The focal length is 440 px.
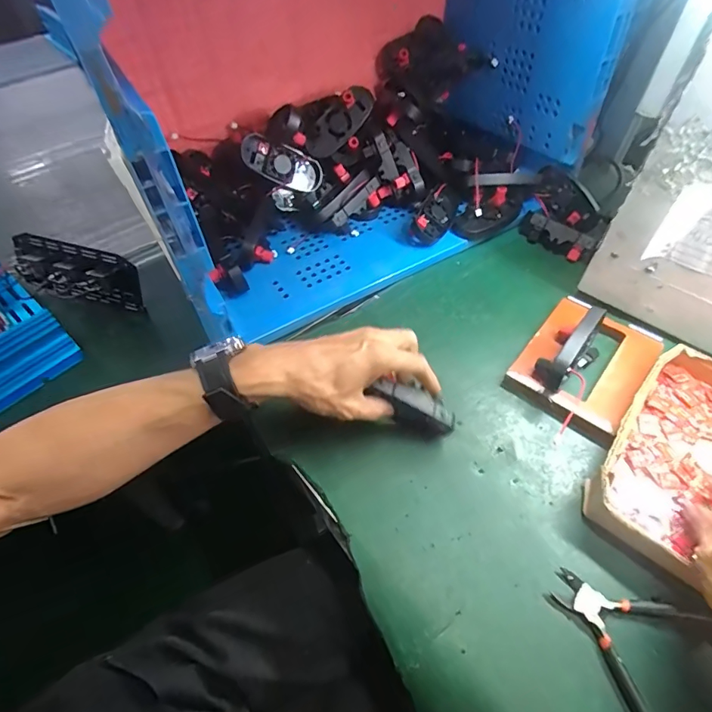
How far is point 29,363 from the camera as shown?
51.0 centimetres

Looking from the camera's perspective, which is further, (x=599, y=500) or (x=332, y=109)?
(x=332, y=109)

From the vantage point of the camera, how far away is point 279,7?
61.2 cm

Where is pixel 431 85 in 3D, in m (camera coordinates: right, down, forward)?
(0.118, -0.421, 0.693)

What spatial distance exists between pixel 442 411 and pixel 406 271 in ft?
0.78

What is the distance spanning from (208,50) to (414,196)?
360 millimetres

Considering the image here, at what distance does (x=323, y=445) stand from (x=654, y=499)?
0.32 meters

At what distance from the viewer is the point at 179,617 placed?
0.46m

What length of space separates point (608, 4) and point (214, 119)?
1.704ft

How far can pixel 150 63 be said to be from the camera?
638 mm

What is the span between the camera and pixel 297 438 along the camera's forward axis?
1.511 ft

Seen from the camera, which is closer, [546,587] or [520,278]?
[546,587]

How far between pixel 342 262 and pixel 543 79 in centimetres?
37.4

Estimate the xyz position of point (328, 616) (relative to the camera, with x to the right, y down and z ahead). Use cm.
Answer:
(-2.8, 26.1, 44.6)

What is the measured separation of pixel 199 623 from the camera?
1.487ft

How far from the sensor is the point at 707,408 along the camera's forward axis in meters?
0.47

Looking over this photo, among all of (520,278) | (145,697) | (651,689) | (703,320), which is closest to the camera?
(651,689)

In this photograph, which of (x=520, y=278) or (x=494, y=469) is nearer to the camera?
(x=494, y=469)

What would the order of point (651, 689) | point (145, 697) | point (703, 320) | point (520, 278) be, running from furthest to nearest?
point (520, 278)
point (703, 320)
point (145, 697)
point (651, 689)

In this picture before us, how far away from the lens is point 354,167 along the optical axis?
662 mm

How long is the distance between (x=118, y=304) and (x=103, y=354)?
7.3 centimetres

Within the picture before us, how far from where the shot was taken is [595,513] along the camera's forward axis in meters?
0.39

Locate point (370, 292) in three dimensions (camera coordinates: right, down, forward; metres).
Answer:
(0.020, -0.085, 0.593)
